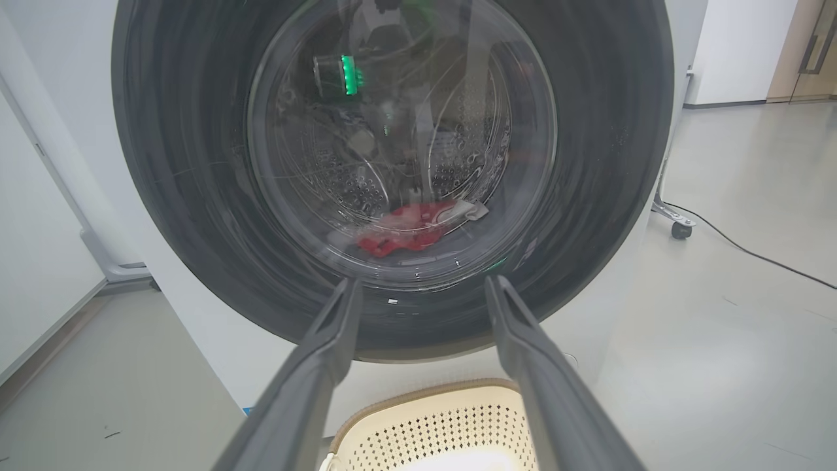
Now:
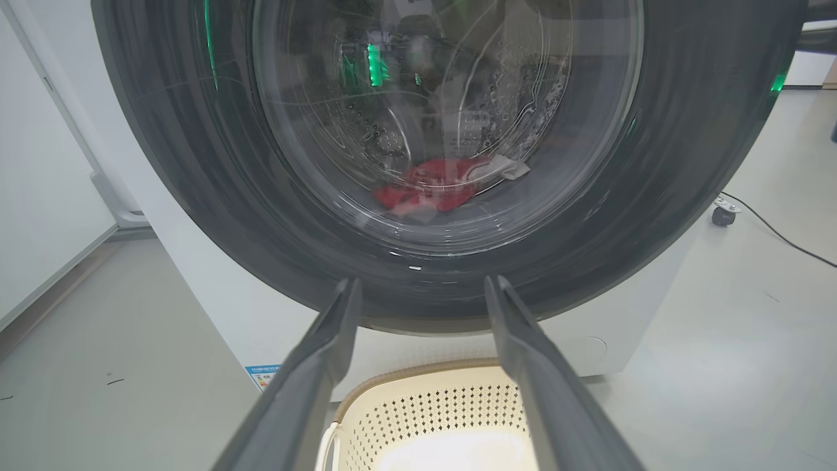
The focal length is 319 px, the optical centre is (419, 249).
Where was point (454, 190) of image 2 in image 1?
[425, 231]
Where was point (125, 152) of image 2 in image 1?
[137, 222]
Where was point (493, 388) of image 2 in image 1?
[476, 409]
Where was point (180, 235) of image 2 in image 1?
[183, 290]
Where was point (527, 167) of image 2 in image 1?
[486, 209]
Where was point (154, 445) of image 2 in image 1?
out of view
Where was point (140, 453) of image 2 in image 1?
out of view
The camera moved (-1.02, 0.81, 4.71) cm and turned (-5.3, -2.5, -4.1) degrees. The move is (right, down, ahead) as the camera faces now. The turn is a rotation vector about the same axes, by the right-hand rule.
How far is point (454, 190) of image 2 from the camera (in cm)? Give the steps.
Same point in image 1: (425, 231)
Lens distortion: small
Corrected for the turn = (425, 231) rotated by (5.3, 2.5, 4.1) degrees = (441, 202)
Parallax in x = 441 − 454 = -13 px
Pixels from centre = 441 − 419 = 22 px
Depth = (focal length × move right − pixels from centre × move ahead) / parallax = (319 × (-1.02) − 22 × 4.71) / (-13) = (-325.38 − 103.62) / (-13) = -429 / (-13) = 33.0 cm
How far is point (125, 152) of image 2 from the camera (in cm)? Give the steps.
Same point in image 1: (137, 222)
Lens distortion: too large to triangulate
Depth ≈ 23.7 cm
